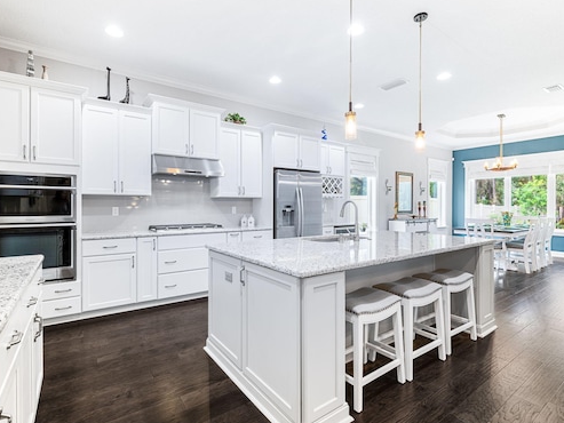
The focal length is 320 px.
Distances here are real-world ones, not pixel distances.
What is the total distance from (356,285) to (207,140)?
9.25 ft

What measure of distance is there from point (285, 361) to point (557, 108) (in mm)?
7182

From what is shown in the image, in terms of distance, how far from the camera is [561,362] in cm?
254

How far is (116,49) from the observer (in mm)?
3474

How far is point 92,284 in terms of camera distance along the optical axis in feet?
11.0

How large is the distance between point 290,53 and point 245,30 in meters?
0.65

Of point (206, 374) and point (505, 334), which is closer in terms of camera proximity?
point (206, 374)

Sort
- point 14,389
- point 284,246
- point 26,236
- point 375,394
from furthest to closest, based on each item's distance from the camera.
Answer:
point 26,236 → point 284,246 → point 375,394 → point 14,389

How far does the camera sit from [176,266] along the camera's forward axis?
3905 mm

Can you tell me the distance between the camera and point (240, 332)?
87.5 inches

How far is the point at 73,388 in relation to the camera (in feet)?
7.03

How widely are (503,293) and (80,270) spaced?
5.30 metres

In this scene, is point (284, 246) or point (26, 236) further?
point (26, 236)

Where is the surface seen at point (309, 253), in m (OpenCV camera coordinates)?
(0.18, 0.28, 2.18)

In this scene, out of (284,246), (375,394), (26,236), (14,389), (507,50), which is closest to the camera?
(14,389)

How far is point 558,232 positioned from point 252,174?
716 cm

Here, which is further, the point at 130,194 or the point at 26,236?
the point at 130,194

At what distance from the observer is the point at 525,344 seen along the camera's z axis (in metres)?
2.87

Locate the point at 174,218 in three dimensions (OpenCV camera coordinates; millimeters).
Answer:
(-1497, 102, 4408)

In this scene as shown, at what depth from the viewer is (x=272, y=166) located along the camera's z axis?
15.8ft

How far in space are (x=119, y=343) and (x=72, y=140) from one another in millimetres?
2078

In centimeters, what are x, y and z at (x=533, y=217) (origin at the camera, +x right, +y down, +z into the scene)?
(542, 13, 703)

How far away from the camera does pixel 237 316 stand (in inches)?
89.0
